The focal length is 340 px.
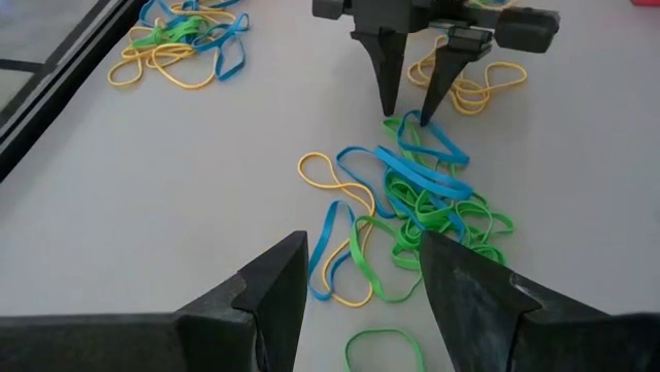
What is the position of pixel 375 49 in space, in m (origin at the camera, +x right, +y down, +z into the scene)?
(0.034, -0.112, 0.266)

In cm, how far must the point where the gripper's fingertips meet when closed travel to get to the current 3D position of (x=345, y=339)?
13.1

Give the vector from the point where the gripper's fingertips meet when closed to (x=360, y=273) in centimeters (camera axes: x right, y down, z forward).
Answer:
(0.9, 4.0, 12.7)

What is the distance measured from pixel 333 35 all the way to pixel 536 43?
228mm

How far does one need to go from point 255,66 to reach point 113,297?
247mm

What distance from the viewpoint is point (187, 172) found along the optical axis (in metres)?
0.28

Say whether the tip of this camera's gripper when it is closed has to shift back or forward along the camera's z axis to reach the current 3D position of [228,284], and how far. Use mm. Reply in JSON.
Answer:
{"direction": "back", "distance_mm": 40}

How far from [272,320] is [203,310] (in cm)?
1.5

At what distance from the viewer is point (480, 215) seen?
0.26m

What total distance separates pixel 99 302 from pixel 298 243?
215 mm

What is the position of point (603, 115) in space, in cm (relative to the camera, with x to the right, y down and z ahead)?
(25.0, -6.8, 30.5)

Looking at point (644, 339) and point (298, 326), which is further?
point (298, 326)

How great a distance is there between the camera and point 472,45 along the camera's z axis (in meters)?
0.23

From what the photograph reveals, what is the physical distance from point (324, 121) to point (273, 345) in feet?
0.85

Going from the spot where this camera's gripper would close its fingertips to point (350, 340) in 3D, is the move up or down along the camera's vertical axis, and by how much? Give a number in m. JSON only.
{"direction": "down", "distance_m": 0.078}

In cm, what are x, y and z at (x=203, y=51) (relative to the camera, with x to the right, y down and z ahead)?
(-14.2, -15.2, 36.6)

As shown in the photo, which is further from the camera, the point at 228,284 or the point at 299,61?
the point at 299,61

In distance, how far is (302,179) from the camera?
0.914 feet

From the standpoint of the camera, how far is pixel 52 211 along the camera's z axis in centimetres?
26.8

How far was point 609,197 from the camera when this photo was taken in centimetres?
26.2

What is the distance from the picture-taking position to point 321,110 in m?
0.32

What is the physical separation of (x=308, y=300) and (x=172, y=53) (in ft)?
1.00

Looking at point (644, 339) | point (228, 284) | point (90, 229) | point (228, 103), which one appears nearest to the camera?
point (644, 339)

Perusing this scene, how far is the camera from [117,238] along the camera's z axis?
0.26 meters

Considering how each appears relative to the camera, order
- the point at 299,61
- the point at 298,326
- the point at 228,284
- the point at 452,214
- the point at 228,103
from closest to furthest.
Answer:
the point at 228,284 < the point at 298,326 < the point at 452,214 < the point at 228,103 < the point at 299,61

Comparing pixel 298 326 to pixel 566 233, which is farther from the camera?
pixel 566 233

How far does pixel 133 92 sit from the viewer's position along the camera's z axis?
33.6cm
